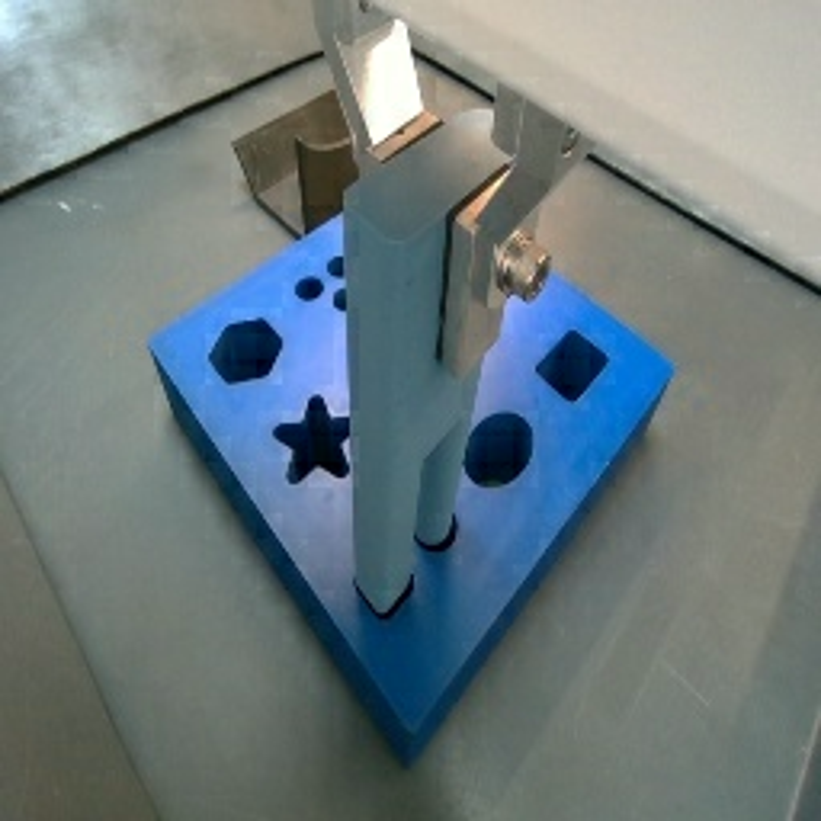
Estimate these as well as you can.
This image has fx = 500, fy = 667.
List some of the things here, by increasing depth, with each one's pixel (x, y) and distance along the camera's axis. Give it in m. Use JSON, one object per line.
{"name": "blue shape sorter board", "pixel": [251, 357], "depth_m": 0.326}
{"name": "brown metal bracket", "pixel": [299, 168], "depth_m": 0.392}

